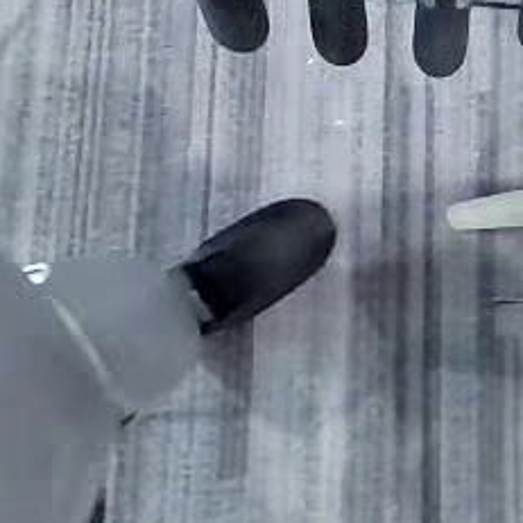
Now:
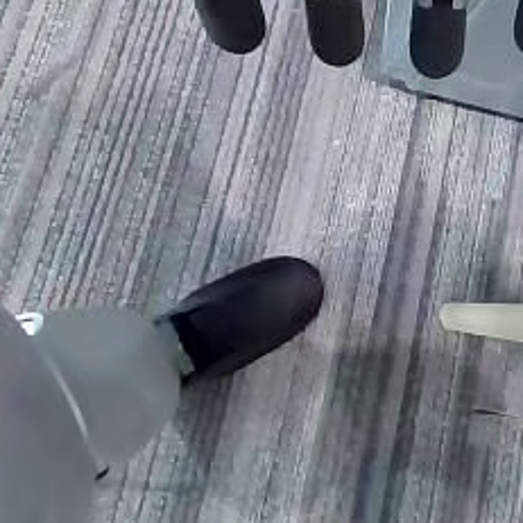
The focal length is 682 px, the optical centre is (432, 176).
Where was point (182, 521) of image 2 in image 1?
[233, 451]
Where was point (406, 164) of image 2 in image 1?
[387, 71]
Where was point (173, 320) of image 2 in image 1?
[185, 270]
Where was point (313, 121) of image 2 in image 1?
[284, 42]
